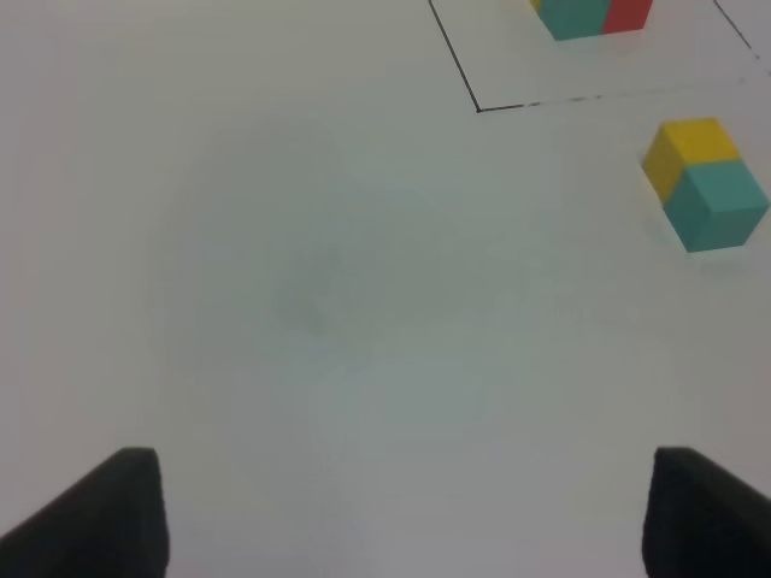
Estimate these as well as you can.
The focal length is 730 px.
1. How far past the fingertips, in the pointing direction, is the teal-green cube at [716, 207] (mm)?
around 319 millimetres
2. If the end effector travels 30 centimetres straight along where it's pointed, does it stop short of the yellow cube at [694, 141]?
yes
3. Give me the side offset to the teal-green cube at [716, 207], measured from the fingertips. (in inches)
right: 7.5 inches
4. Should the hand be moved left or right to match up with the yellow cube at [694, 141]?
right
